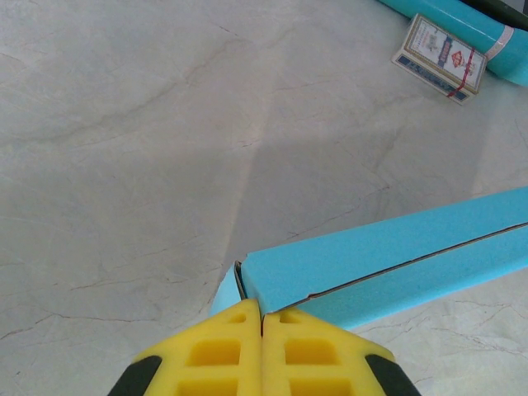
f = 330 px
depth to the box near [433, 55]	12.5in
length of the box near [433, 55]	3.4in
